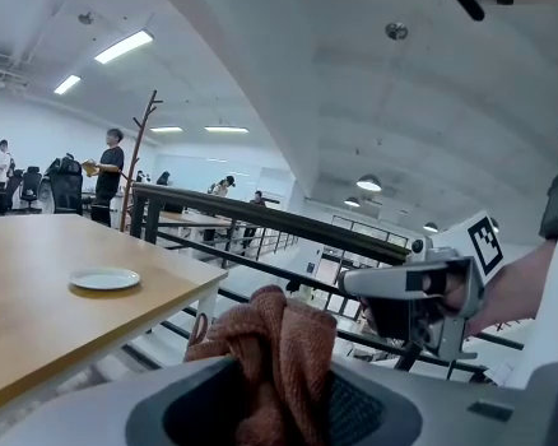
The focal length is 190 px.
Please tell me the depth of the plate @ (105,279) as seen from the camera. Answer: About 1.1 feet
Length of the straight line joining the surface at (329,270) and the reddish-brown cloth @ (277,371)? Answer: About 20.4 feet
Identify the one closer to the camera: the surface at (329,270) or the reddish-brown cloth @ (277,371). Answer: The reddish-brown cloth @ (277,371)
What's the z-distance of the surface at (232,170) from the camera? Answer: About 17.2 feet
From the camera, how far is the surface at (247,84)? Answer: About 5.6 feet
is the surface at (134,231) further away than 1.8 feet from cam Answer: Yes
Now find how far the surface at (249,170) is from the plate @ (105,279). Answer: About 16.9 feet
